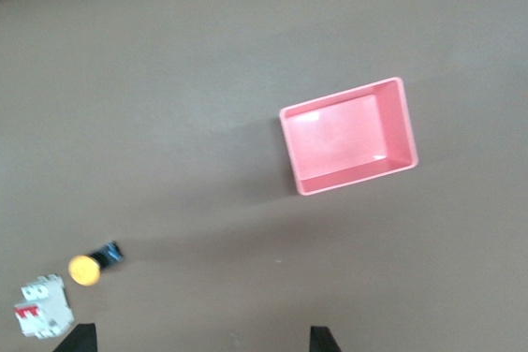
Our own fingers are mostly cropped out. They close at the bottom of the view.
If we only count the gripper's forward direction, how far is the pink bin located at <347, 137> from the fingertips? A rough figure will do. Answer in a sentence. Measured along the approach axis, the fingertips are short of the pink bin by 35 cm.
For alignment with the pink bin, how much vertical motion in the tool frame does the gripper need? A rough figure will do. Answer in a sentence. Looking through the wrist camera, the vertical separation between the gripper's forward line and the pink bin is 11 cm up.
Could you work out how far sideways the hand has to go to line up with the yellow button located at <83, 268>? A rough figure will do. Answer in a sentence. The lateral move that lines the hand up with the yellow button located at <83, 268> is 18 cm left.
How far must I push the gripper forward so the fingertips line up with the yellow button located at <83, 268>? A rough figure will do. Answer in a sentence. Along where the gripper points, the separation between its tips and the yellow button located at <83, 268> is 30 cm.
